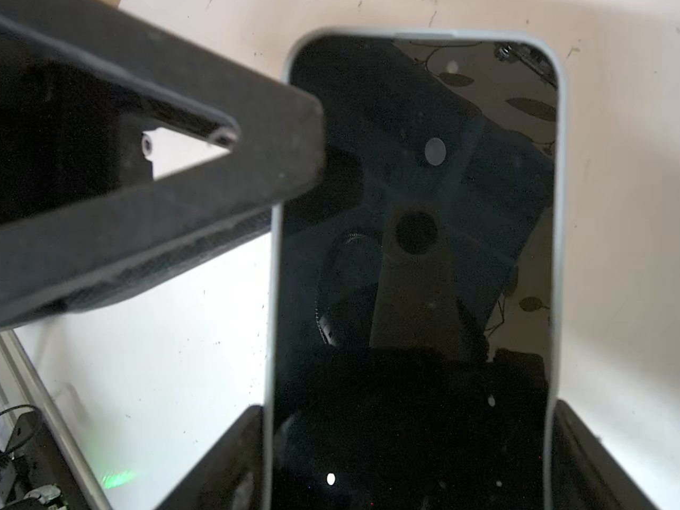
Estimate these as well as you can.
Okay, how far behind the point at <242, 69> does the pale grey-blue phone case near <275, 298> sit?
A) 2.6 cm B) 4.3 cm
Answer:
A) 2.6 cm
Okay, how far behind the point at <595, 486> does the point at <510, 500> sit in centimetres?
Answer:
2.2 cm
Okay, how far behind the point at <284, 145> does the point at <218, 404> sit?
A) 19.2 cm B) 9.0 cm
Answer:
A) 19.2 cm
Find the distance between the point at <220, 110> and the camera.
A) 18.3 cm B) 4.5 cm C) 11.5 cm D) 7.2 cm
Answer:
D) 7.2 cm
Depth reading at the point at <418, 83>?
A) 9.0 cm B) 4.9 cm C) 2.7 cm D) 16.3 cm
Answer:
A) 9.0 cm
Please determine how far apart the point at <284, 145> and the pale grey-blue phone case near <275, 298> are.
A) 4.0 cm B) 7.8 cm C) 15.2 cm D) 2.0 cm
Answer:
A) 4.0 cm
